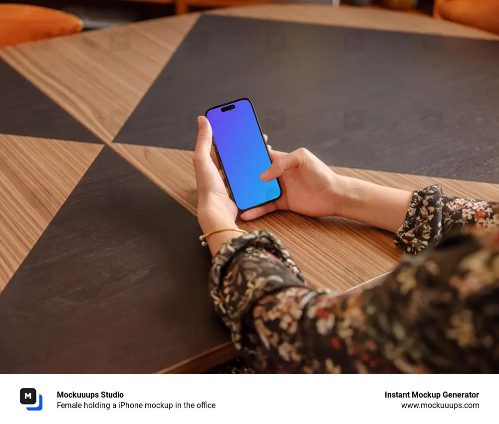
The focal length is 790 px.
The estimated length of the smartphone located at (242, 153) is 14 cm.
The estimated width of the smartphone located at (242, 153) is 6 cm.
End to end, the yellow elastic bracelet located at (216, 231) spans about 6 cm.
